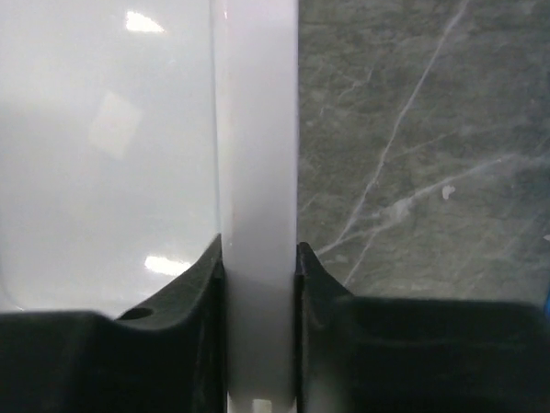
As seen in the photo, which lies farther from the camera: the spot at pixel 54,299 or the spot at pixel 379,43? spot at pixel 54,299
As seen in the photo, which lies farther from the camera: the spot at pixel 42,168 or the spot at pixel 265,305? spot at pixel 42,168
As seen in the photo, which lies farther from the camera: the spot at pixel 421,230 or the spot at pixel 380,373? spot at pixel 421,230
